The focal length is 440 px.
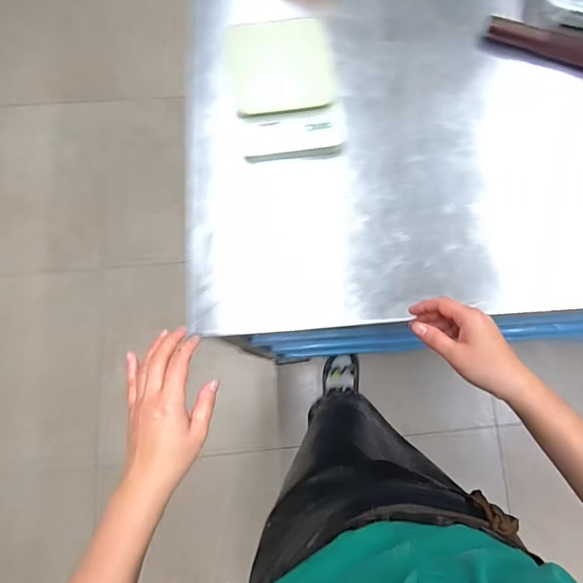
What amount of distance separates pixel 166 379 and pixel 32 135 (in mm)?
1548

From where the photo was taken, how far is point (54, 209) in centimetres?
161.2

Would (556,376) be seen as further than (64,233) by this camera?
No

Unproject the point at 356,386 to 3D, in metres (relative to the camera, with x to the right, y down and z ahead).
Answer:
(0.210, 0.292, 1.350)

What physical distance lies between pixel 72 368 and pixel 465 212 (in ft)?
4.378

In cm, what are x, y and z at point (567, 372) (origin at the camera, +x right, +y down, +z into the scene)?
(91.4, 26.8, 133.8)

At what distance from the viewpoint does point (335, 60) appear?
629 mm

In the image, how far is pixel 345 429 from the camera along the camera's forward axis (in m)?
0.804

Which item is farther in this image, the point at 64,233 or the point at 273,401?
the point at 64,233

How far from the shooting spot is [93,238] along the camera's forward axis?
1578 millimetres

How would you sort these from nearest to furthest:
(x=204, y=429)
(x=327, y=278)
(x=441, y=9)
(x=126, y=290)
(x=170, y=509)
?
(x=204, y=429)
(x=327, y=278)
(x=441, y=9)
(x=170, y=509)
(x=126, y=290)

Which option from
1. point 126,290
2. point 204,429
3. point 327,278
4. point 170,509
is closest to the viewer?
point 204,429

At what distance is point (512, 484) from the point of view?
1268mm

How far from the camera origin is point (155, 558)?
1.236 metres

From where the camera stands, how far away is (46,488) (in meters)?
1.442

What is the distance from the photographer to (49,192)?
64.10 inches

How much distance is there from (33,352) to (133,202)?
1.905 ft

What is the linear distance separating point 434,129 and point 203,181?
337mm

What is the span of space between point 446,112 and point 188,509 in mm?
1212

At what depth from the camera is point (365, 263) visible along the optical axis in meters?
0.590

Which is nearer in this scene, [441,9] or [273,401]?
[441,9]

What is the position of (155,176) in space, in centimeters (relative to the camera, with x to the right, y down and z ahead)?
(-46.4, -40.8, 165.7)

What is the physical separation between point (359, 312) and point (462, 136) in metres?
0.306
